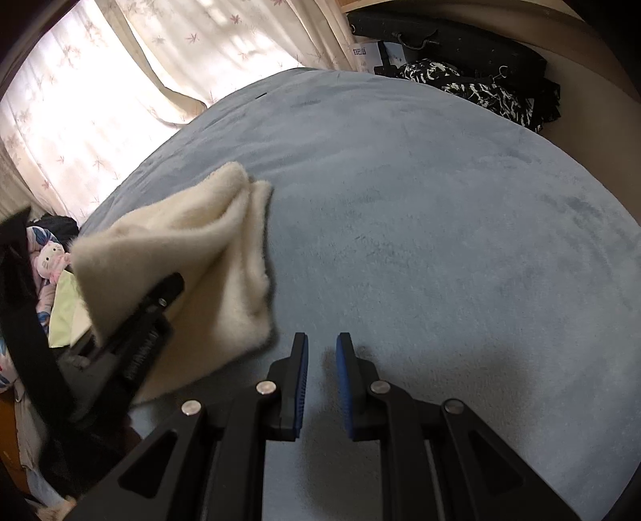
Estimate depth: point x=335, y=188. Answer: 0.244 m.
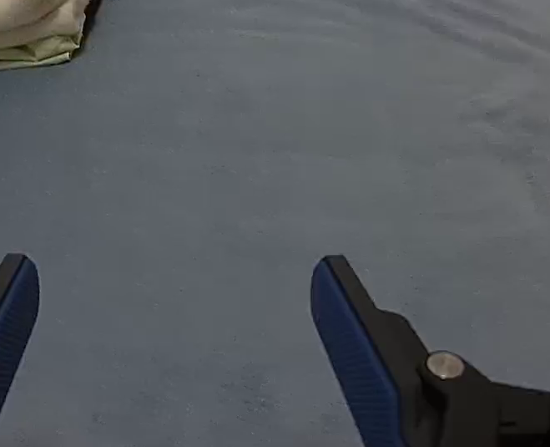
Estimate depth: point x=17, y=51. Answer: 0.459 m.
